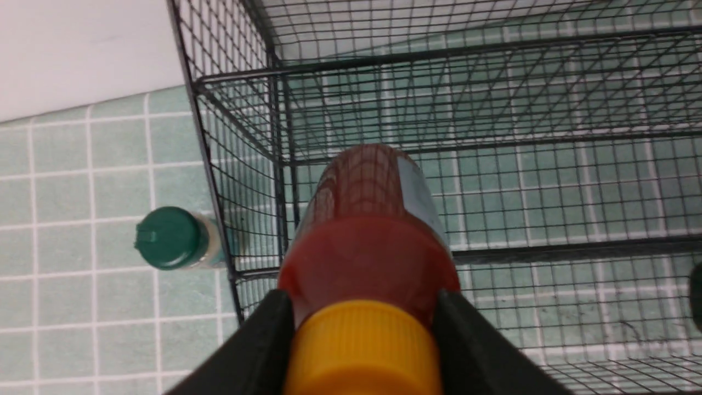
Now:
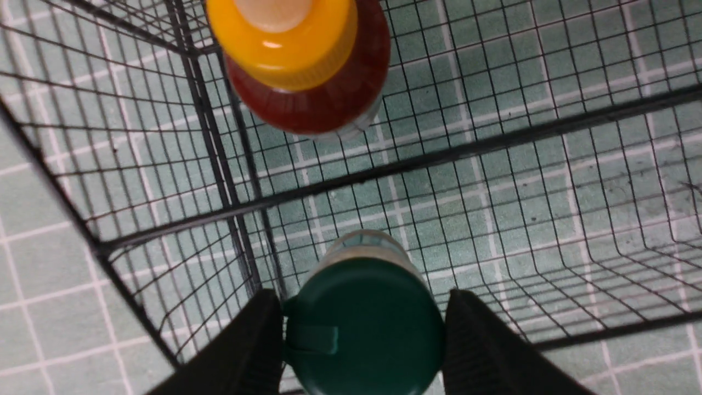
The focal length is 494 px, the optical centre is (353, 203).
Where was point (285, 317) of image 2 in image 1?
on the gripper
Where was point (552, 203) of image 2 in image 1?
[522, 320]
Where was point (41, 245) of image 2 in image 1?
[123, 283]
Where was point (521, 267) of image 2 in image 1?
hidden
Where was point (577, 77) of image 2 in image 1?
[546, 230]
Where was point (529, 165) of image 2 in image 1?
[507, 286]
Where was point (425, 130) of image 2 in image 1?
hidden
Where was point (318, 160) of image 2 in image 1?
hidden
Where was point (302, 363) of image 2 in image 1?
moved
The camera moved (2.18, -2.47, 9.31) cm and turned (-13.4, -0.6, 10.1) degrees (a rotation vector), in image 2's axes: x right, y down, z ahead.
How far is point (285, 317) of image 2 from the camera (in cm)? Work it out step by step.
Same point in image 1: it moves with the camera, so can't triangulate
Depth ≈ 11.4 cm
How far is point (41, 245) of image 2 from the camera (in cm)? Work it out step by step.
Same point in image 1: (123, 283)
Lens distortion: small
With the camera's turn undone = (123, 283) rotated by (13.4, 0.6, -10.1) degrees = (141, 205)
Shift in x = 141 − 41 = 100 px
Pixels from centre = 141 − 353 = -212 px
Depth = (focal length × move right − pixels from centre × move ahead) ÷ shift = (494 × 2.18 − (-212) × 9.31) ÷ 100 = (1076.92 − (-1973.72)) ÷ 100 = 3050.64 ÷ 100 = 30.5 cm
